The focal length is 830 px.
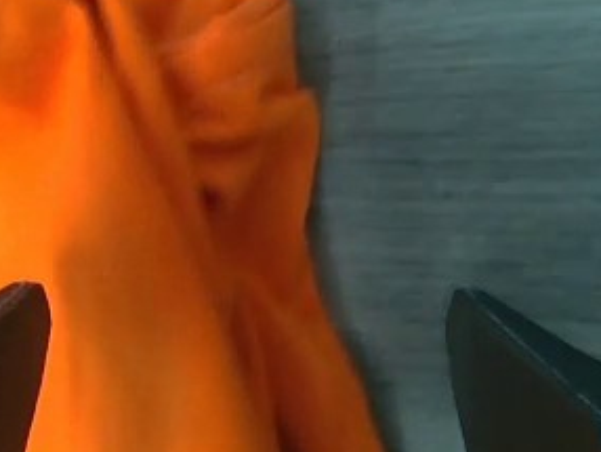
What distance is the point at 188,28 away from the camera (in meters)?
0.148

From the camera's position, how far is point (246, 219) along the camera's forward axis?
0.148 m

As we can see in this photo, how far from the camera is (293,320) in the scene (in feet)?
0.504

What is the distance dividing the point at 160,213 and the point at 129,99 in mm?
19

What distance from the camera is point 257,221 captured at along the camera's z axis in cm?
14.9

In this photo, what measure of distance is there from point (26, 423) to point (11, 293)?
2.1 centimetres

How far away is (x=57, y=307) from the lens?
14.4 cm

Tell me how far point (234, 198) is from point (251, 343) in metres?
0.026

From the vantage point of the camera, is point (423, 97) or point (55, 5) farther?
point (423, 97)

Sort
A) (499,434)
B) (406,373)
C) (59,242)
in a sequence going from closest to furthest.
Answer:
1. (499,434)
2. (59,242)
3. (406,373)

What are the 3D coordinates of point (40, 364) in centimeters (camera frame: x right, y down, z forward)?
(-4.6, 2.4, 14.3)

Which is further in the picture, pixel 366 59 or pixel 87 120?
pixel 366 59

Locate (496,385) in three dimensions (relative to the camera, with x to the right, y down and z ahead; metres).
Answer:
(0.028, 0.023, 0.120)

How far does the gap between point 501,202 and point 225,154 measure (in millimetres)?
49

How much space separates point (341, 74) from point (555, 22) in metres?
0.039

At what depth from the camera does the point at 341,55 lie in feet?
0.506

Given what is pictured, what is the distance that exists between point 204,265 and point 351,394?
0.040m

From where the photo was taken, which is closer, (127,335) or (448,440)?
(127,335)

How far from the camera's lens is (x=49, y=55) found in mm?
130

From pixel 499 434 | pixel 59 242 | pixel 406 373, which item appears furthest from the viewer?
pixel 406 373

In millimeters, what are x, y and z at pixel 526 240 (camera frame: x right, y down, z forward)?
(39, 2, 146)

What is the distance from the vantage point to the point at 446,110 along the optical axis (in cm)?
14.8

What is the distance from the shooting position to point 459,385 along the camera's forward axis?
0.142 meters
